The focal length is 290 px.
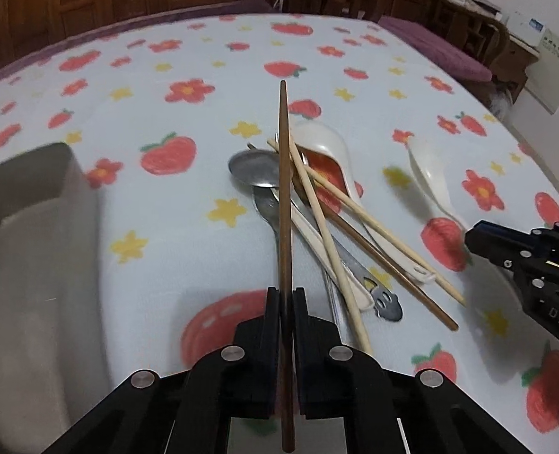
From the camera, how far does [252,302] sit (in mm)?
166

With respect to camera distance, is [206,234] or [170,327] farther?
[206,234]

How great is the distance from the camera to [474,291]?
18.1 centimetres

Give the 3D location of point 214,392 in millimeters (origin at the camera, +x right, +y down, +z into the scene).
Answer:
(-17, 42, 65)

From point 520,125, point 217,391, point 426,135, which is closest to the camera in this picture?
point 217,391

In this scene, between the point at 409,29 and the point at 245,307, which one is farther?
the point at 409,29

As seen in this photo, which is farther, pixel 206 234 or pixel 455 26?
pixel 455 26

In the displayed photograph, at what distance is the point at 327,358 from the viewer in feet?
0.257

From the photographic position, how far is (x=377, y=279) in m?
0.182

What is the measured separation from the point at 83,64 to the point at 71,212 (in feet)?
1.224

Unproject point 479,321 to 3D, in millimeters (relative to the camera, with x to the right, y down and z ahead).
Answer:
(146, 70, 167)

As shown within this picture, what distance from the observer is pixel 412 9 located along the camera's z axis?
1043 millimetres

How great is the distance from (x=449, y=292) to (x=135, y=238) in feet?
0.729

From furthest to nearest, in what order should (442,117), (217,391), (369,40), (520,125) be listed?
1. (520,125)
2. (369,40)
3. (442,117)
4. (217,391)

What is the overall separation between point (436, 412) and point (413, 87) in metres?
0.419

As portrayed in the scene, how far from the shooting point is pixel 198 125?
0.823 feet

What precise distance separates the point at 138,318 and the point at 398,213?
19.9 centimetres

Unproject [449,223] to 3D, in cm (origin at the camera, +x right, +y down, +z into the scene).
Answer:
(14.4, -0.3, 21.5)

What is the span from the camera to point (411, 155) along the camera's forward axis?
19.0 centimetres

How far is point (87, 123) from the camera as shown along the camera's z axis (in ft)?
0.809

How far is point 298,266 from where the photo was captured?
18.2cm

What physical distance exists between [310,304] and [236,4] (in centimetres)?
113.9

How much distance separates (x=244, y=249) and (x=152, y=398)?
0.129 m
